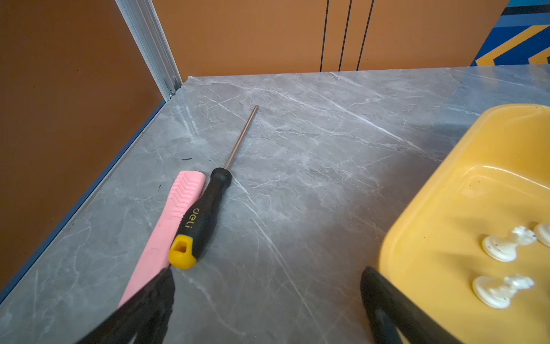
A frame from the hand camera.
- fingers to the pink utility knife forward along the gripper's axis: 121 millimetres
- end effector to the screwdriver axial: 64 millimetres
- distance from fingertips to the yellow tray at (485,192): 232 millimetres
- the screwdriver left/right of gripper: left
